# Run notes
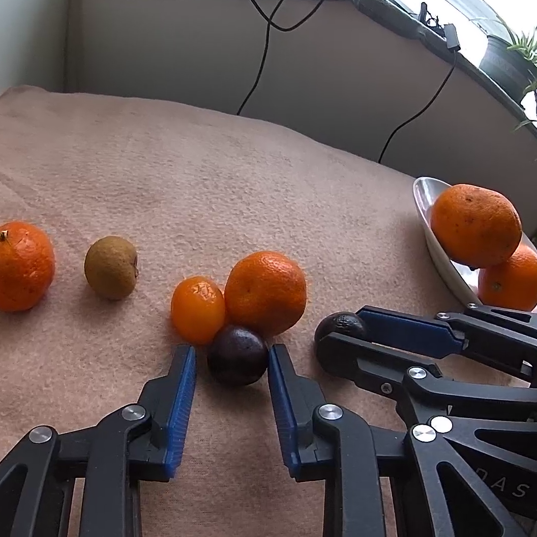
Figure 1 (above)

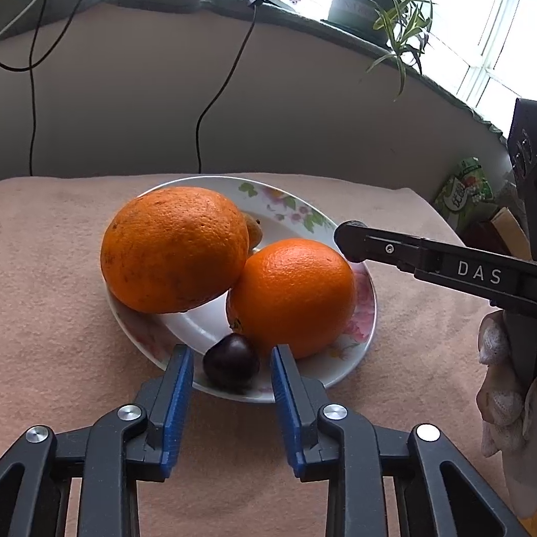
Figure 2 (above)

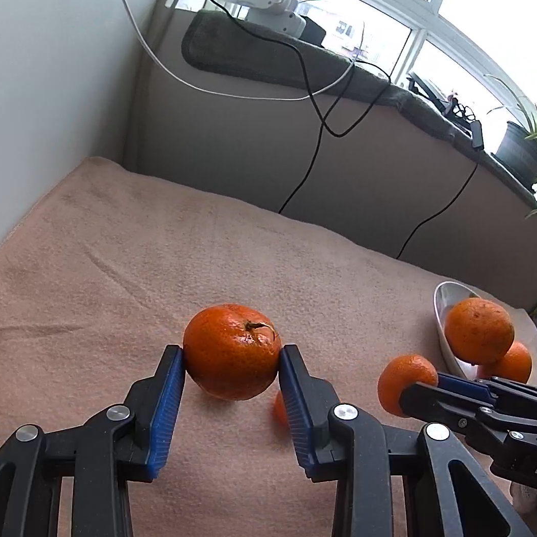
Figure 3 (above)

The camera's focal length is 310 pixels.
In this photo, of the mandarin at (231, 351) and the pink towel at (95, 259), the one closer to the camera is the mandarin.
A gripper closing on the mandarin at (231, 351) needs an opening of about 36 millimeters.
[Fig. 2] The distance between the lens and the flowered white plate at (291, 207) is 247 millimeters.
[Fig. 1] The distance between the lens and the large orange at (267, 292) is 124 millimeters.
